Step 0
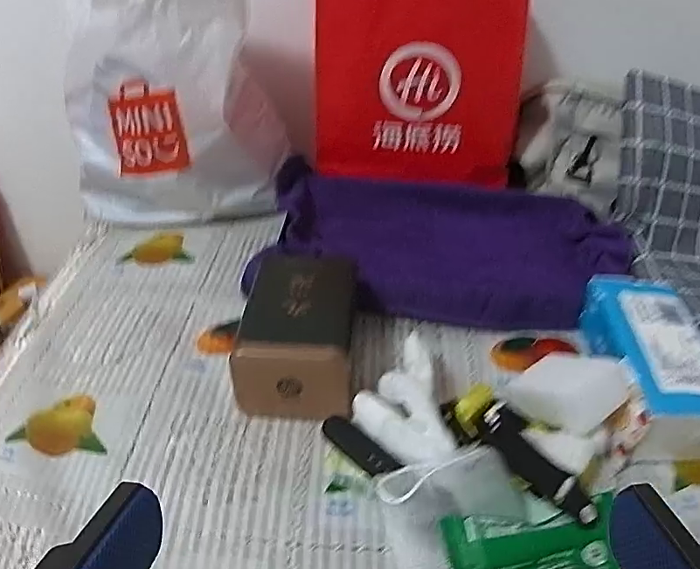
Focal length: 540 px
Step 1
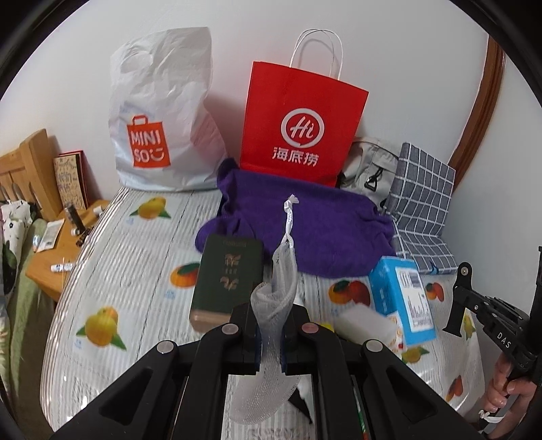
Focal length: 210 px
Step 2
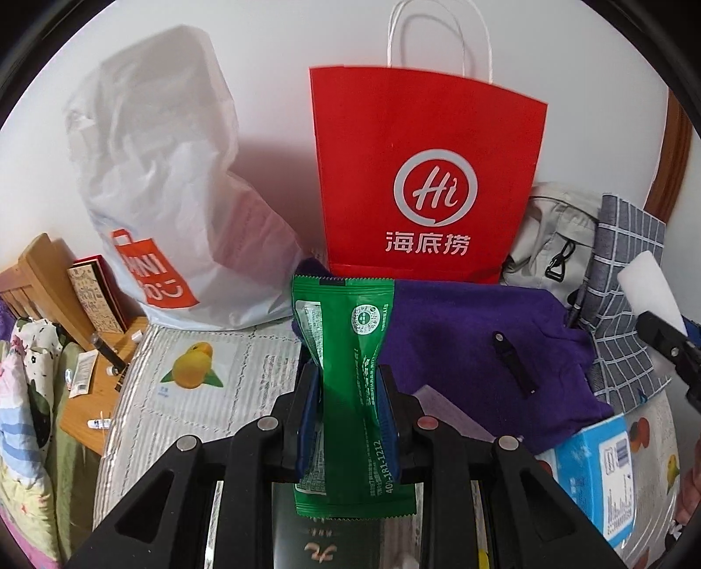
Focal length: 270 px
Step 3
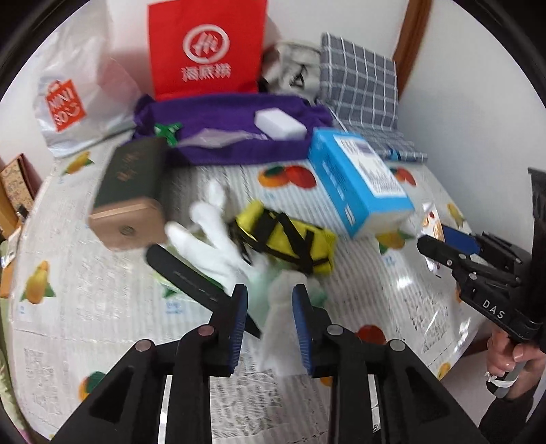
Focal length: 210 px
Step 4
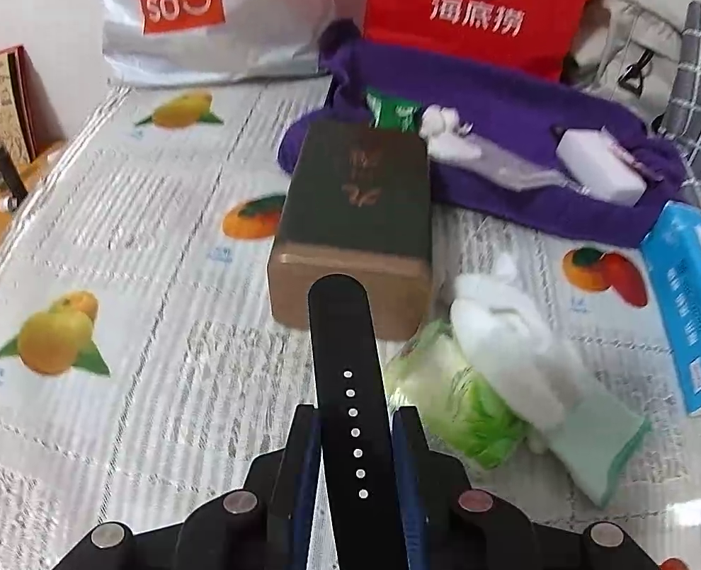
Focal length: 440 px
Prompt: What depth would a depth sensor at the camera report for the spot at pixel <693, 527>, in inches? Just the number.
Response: 7.1

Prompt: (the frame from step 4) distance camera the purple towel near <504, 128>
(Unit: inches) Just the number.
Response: 15.5

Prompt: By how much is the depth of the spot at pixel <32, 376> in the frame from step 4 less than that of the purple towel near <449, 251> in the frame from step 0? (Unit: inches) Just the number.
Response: 13.8

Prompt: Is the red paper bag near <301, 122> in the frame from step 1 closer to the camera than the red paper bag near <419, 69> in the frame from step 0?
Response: Yes.

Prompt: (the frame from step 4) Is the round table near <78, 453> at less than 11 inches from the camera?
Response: Yes.

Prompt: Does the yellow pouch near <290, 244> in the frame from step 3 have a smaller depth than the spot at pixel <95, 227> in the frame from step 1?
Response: Yes.

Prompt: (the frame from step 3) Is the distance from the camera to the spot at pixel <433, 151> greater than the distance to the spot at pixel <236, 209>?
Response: Yes.

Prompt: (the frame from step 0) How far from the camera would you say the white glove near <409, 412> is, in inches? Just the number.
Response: 12.7

